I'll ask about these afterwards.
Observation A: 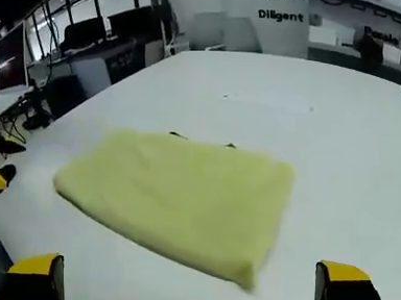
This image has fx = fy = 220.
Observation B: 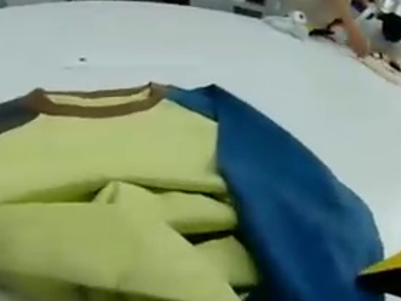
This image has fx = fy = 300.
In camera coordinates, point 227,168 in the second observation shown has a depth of 0.190 metres.
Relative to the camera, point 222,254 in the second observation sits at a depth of 0.148 metres.
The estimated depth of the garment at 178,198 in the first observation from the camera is 0.304 metres.
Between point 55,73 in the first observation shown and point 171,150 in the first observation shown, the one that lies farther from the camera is point 55,73 in the first observation shown.
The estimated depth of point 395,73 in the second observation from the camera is 1.284 metres.
